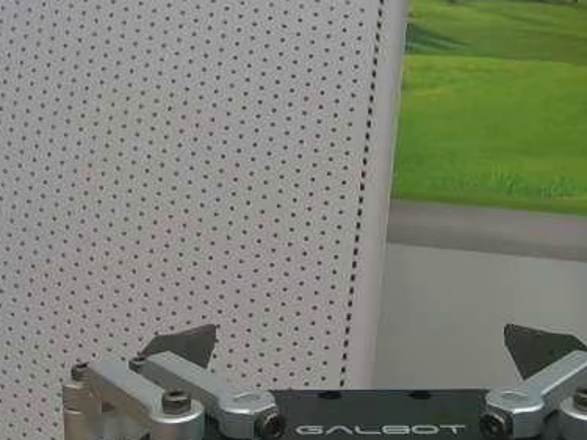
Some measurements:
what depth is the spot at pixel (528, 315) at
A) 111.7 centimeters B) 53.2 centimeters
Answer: A
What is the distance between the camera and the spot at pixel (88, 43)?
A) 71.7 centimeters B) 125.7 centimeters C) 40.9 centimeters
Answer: A
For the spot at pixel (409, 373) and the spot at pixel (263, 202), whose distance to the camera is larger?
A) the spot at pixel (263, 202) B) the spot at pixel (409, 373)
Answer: B
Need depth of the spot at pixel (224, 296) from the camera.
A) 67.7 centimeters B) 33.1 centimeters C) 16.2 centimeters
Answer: A
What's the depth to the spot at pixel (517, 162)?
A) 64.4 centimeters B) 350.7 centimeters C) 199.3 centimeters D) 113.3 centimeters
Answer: D
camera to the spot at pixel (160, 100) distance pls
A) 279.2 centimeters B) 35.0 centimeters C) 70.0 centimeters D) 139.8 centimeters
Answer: C
